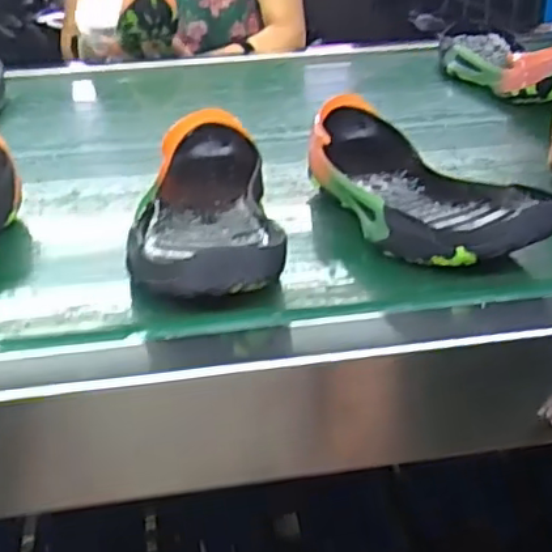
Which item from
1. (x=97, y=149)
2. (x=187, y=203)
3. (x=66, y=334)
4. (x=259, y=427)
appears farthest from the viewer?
(x=259, y=427)

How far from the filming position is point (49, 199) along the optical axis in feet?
2.005

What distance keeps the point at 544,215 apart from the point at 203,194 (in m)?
0.240

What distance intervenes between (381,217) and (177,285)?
15.8 cm

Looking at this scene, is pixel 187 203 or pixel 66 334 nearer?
pixel 66 334

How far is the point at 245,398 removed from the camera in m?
0.962

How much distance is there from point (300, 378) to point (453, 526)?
263 millimetres

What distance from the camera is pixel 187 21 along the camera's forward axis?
1.417 meters

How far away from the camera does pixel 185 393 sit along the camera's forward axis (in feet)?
3.187

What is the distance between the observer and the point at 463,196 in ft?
1.814

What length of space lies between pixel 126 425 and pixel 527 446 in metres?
0.479

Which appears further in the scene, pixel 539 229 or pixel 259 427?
pixel 259 427

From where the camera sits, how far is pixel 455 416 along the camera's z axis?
0.804m

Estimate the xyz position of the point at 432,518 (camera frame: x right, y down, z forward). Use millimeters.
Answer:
(164, 255, 806)

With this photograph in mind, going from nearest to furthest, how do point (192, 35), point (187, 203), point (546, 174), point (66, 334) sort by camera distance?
point (66, 334) < point (187, 203) < point (546, 174) < point (192, 35)

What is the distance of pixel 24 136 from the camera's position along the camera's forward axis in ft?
2.546

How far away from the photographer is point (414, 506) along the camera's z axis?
823mm

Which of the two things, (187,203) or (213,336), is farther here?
(187,203)

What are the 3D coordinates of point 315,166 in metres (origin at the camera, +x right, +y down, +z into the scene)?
(0.031, -0.084, 0.603)

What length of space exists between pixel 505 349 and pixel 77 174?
453mm

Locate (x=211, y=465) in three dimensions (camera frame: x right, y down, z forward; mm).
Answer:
(-79, 231, 940)

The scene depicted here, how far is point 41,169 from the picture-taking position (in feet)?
2.235

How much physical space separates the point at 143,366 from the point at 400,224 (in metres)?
0.183
